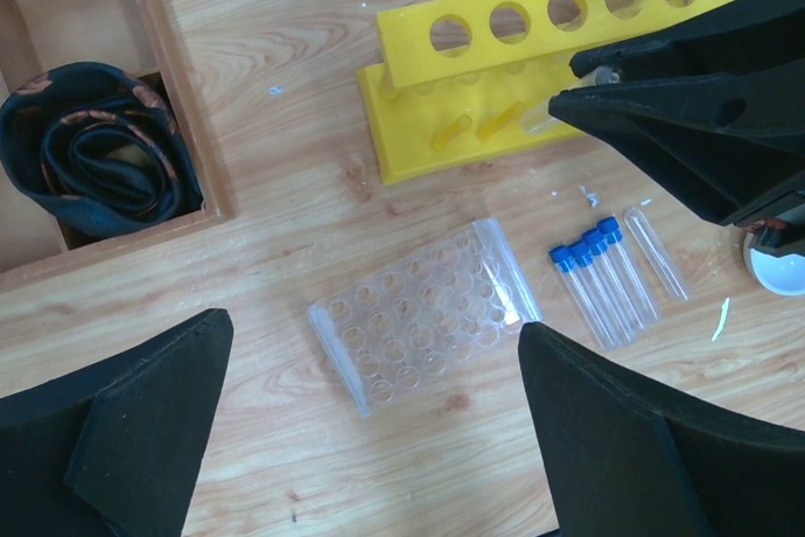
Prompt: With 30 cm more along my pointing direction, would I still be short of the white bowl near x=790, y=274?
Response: Nope

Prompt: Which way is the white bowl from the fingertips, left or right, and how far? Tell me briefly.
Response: Close to 29.8 cm to the right.

